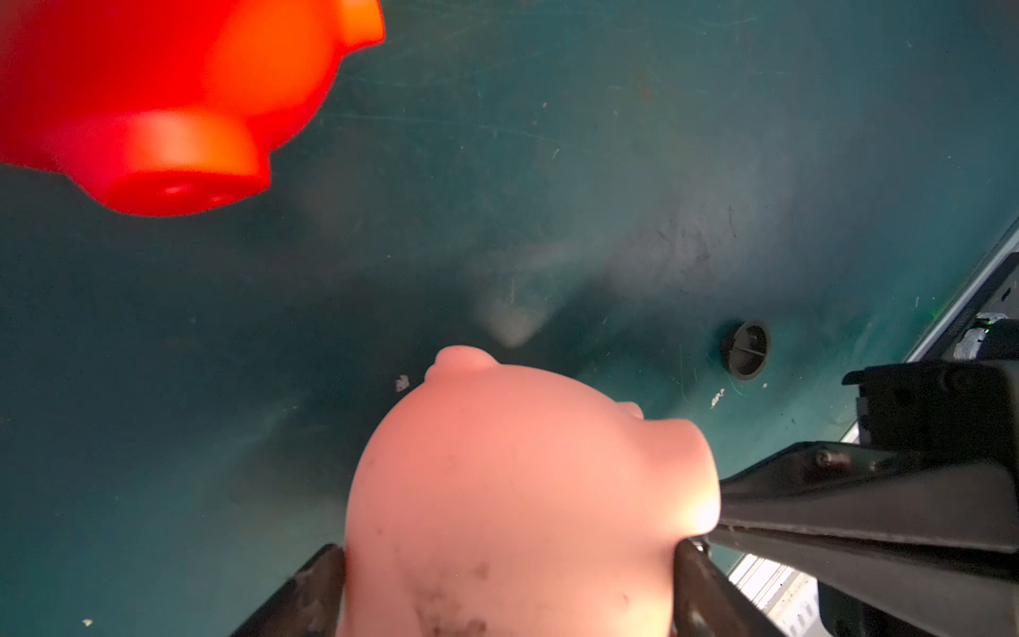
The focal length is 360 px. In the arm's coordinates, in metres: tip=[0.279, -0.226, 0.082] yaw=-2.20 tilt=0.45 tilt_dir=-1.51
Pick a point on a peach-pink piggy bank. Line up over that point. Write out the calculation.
Peach-pink piggy bank: at (525, 505)
Going straight down, the gripper lands at: (505, 530)
Gap right in the image ≈ 0.001 m
Gap up in the image ≈ 0.014 m
Image right, in the arm's axes = (cos(yaw), sin(yaw)) = (cos(-2.20), sin(-2.20)) = (-0.589, -0.808)
Image up, in the arm's axes = (-sin(yaw), cos(yaw)) = (0.808, -0.589)
Move = gap right * image right + gap up * image up = 0.001 * (-0.589, -0.808) + 0.014 * (0.808, -0.589) = (0.011, -0.009) m
New position = tip + move = (0.279, -0.226) + (0.011, -0.009) = (0.290, -0.235) m
Distance to move = sqrt(0.011^2 + (-0.009)^2) = 0.014 m
Lined up before the move (within 0.02 m)? 0.014 < 0.02, so yes
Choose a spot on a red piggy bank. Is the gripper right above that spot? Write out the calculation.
Red piggy bank: at (154, 96)
Going straight down, the gripper lands at: (505, 530)
Gap right in the image ≈ -0.059 m
Gap up in the image ≈ 0.092 m
Image right, in the arm's axes = (cos(yaw), sin(yaw)) = (cos(-2.20), sin(-2.20)) = (-0.589, -0.808)
Image up, in the arm's axes = (-sin(yaw), cos(yaw)) = (0.808, -0.589)
Move = gap right * image right + gap up * image up = -0.059 * (-0.589, -0.808) + 0.092 * (0.808, -0.589) = (0.109, -0.007) m
New position = tip + move = (0.279, -0.226) + (0.109, -0.007) = (0.388, -0.233) m
Distance to move = sqrt(0.109^2 + (-0.007)^2) = 0.109 m
Lined up (within 0.02 m)? 0.109 >= 0.02, so no
